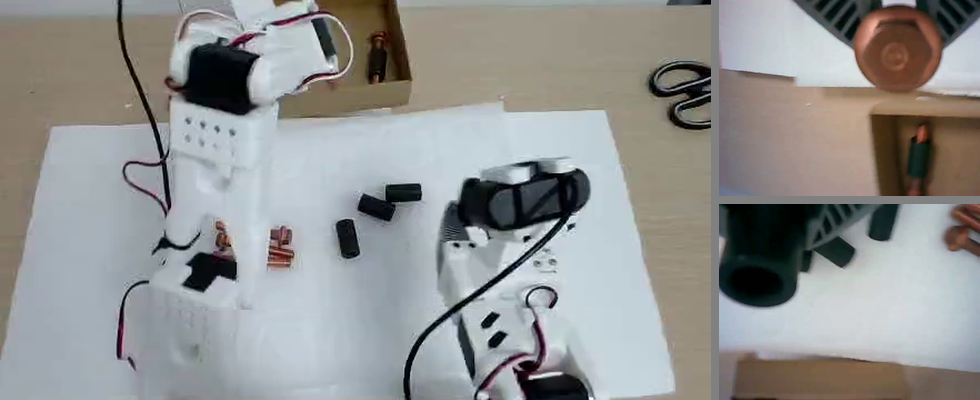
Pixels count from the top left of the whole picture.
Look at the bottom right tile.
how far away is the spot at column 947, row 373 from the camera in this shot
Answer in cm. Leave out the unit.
23.7

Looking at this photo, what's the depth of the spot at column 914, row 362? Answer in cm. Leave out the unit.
25.1

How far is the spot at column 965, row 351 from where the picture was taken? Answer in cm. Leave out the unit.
25.0

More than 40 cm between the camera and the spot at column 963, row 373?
no

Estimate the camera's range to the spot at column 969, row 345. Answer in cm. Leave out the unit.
25.5

